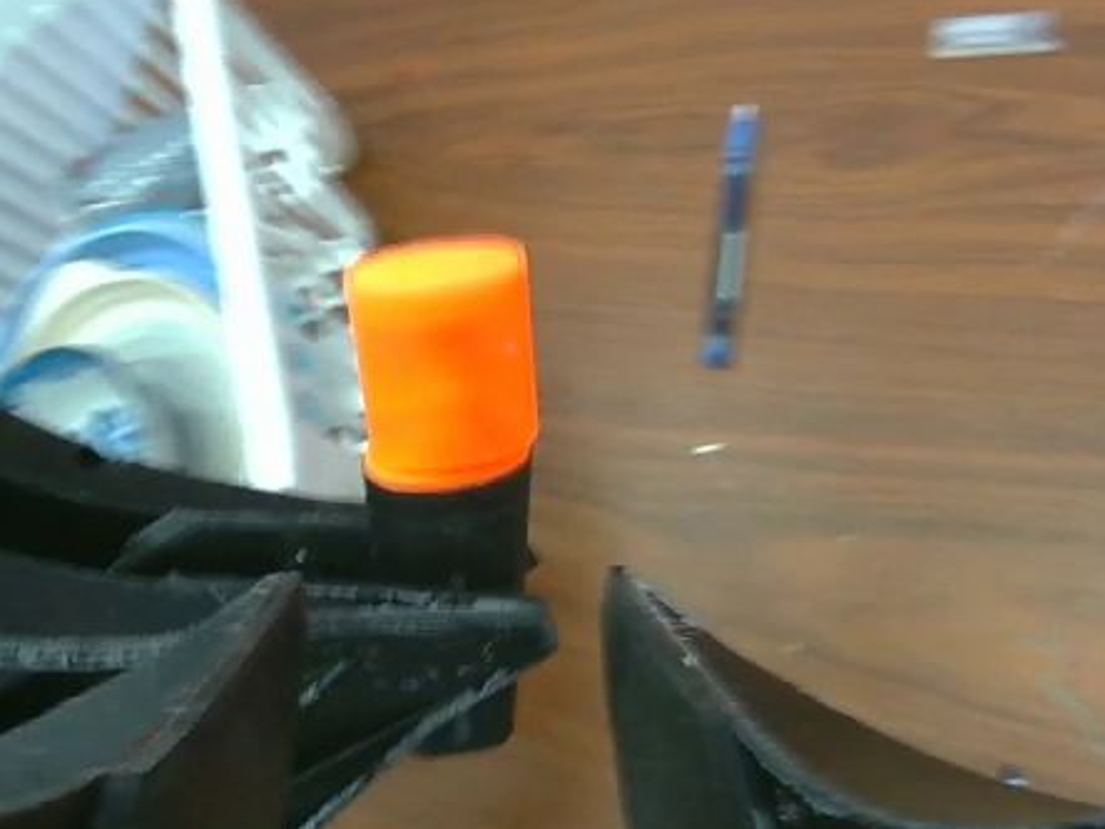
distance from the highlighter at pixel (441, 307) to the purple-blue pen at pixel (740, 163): 34cm
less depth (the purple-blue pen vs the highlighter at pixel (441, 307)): the highlighter
